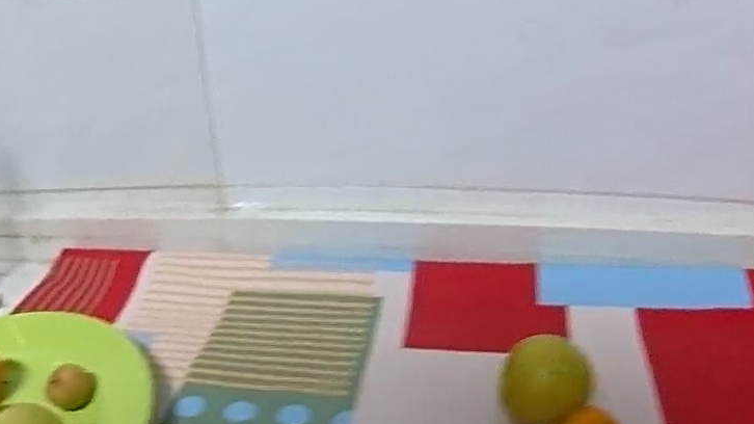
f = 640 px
Question: width check, the large round yellow-green fruit at 547,373 vs 1.3in: is it wider
1. No
2. Yes
Answer: 2

